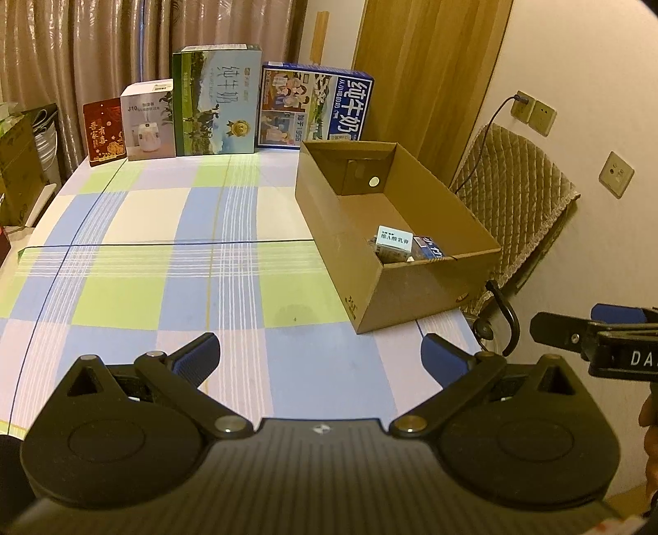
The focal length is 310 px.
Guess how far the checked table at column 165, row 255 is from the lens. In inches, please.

18.0 in

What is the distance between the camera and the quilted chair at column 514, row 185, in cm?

74.8 cm

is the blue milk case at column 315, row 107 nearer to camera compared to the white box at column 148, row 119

no

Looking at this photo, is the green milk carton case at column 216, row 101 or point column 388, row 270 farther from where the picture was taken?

the green milk carton case at column 216, row 101

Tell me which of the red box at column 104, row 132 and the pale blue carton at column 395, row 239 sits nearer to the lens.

the pale blue carton

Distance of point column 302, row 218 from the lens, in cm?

57.7 cm

